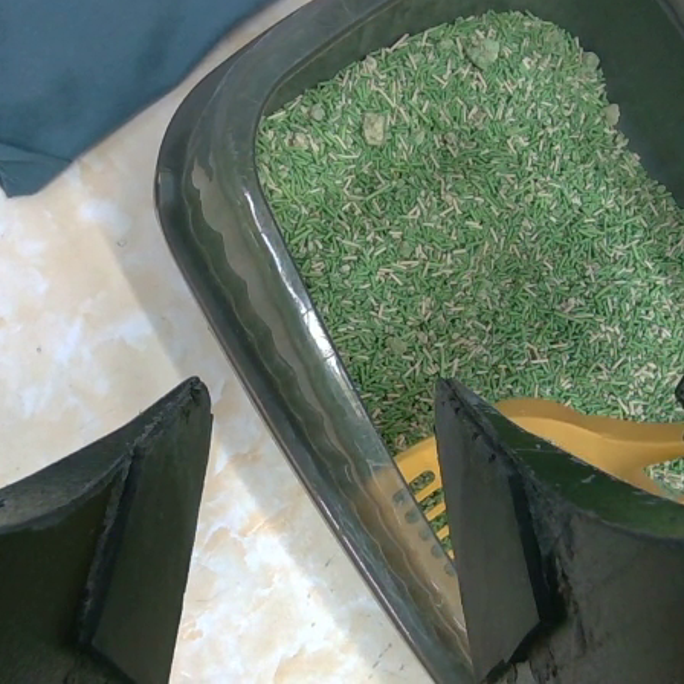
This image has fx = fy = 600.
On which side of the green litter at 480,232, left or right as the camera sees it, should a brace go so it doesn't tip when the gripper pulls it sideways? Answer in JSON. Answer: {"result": "left"}
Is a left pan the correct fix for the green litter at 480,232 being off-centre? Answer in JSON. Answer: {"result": "no"}
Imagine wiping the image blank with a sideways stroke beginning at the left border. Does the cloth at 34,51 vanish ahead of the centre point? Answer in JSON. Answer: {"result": "yes"}
